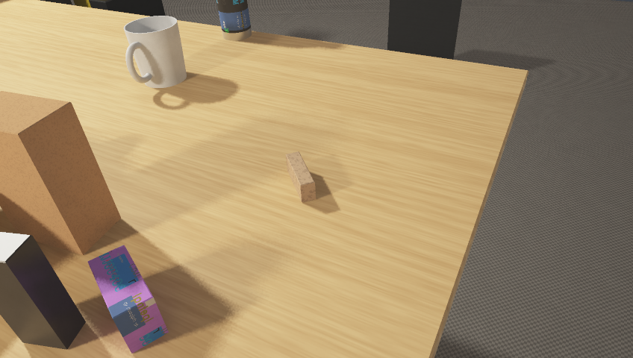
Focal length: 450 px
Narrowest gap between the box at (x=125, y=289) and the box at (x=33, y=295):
2.1 cm
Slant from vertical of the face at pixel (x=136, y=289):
90°
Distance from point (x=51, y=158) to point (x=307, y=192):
23.8 cm
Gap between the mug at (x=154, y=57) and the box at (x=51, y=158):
24.5 cm
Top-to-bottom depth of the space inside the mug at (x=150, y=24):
8.5 cm
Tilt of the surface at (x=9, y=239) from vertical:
90°
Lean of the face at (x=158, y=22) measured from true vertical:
2°
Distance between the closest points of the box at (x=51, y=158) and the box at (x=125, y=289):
6.5 cm
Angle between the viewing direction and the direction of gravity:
52°
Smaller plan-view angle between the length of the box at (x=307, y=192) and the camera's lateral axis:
72°
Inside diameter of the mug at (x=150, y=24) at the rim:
7.7 cm
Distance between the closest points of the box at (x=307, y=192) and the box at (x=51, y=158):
18.7 cm
